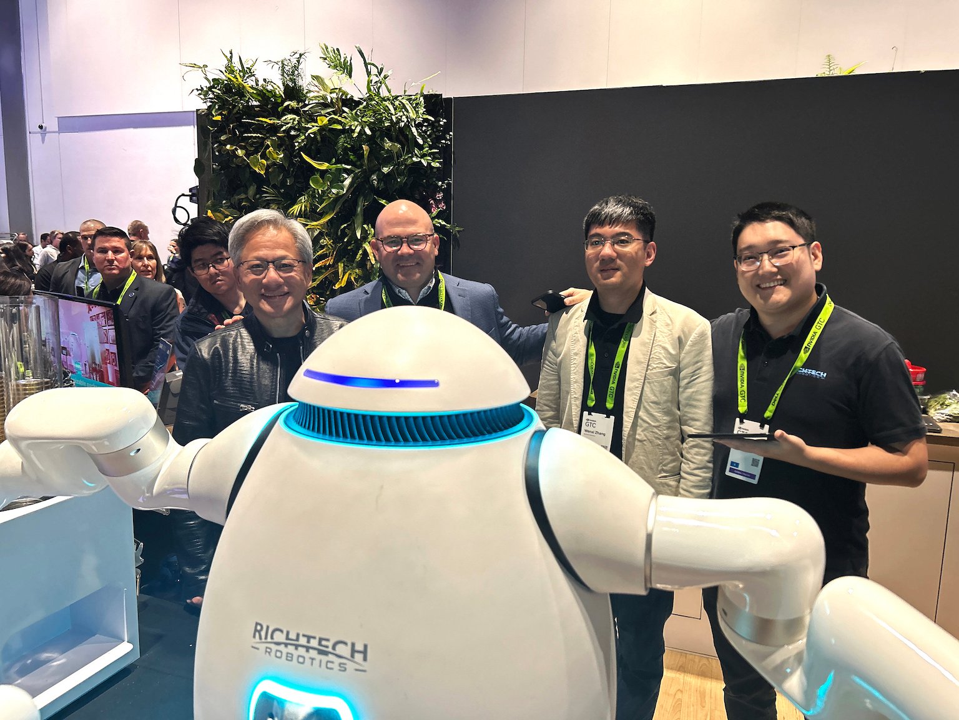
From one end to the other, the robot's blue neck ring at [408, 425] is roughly 265 mm.
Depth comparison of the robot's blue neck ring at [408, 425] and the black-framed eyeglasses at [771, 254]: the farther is the black-framed eyeglasses.
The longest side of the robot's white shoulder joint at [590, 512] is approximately 198 mm.
